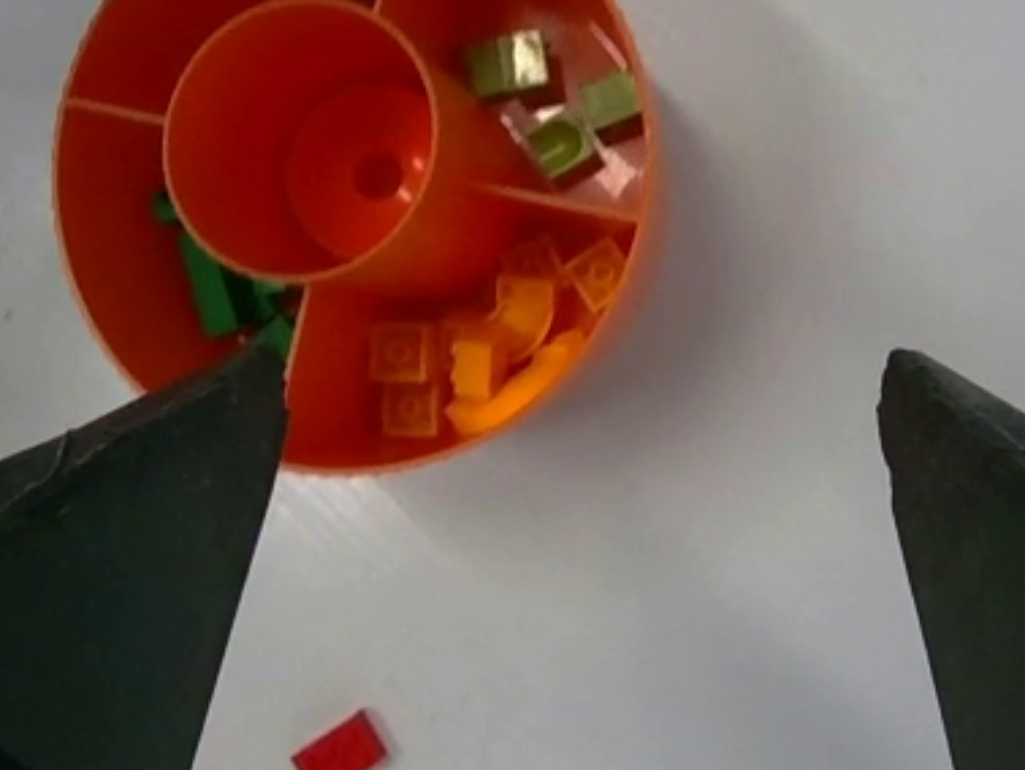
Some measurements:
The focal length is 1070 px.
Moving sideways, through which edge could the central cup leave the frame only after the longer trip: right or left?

right

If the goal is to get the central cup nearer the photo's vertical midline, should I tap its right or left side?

left

